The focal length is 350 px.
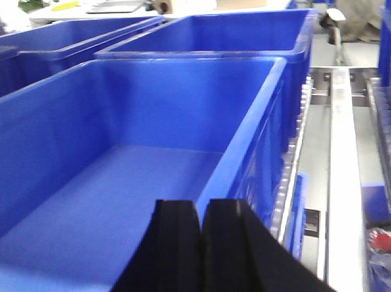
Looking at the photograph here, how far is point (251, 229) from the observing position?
0.317 feet

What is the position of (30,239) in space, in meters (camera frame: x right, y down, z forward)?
(-0.200, 0.114, 0.432)

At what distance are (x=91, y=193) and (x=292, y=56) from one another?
35.8 centimetres

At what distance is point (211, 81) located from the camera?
0.527 meters

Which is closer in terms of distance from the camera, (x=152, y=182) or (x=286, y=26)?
(x=152, y=182)

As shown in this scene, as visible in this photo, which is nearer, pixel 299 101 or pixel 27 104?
pixel 27 104

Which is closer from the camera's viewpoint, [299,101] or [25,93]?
[25,93]

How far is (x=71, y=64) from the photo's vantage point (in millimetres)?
695

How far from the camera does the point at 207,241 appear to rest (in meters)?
0.095

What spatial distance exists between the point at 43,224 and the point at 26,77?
37.8 centimetres

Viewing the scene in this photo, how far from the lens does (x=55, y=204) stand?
1.591 ft

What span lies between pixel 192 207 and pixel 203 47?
95.8 centimetres

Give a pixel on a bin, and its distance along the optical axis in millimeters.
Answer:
(113, 189), 507 millimeters

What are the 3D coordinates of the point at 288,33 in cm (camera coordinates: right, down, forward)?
(25.5, -30.8, 93.4)

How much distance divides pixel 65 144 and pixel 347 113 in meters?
0.521

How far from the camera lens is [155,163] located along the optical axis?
22.02 inches

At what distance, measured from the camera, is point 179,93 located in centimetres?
55.4

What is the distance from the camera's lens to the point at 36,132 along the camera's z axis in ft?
1.533
